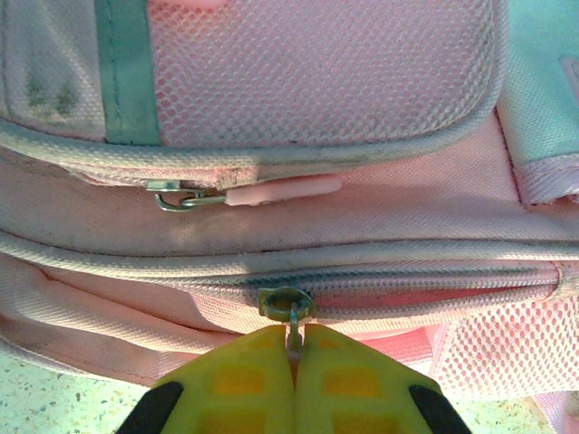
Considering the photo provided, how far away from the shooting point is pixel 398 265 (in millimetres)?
89

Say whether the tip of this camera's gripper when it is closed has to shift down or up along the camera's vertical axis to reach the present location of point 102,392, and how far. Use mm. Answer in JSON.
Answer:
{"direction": "down", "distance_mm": 57}

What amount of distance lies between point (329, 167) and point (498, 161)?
58mm

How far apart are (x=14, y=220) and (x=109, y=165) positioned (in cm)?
3.4

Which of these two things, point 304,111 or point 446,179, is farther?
point 446,179

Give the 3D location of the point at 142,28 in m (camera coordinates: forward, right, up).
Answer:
(0.073, -0.031, 0.039)

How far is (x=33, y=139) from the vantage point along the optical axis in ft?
0.215

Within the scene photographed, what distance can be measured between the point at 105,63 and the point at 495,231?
0.102 metres

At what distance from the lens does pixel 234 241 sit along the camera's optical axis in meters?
0.085

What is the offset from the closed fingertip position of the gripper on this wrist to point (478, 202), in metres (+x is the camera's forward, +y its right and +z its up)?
(0.005, 0.052, 0.038)

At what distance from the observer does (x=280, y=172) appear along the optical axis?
77mm

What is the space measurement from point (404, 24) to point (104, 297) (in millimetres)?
113

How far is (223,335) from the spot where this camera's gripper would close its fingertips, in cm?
2.9

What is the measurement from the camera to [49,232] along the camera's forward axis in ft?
0.274

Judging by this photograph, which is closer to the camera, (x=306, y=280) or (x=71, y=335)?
(x=306, y=280)

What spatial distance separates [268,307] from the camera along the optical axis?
3.26 inches

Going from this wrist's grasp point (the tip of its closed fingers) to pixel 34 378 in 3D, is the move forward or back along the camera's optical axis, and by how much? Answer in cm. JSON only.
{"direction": "forward", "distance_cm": 8.2}

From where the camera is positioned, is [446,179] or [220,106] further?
[446,179]

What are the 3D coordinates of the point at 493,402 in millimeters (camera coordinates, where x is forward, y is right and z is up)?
(214, 125, -114)

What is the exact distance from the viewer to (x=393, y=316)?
0.300 ft

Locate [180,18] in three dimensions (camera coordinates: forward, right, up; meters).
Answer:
(0.075, -0.024, 0.043)

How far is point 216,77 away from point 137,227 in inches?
1.58

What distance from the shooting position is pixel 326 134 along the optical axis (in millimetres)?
79

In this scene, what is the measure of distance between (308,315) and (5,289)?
0.083 meters

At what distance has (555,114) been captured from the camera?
102mm
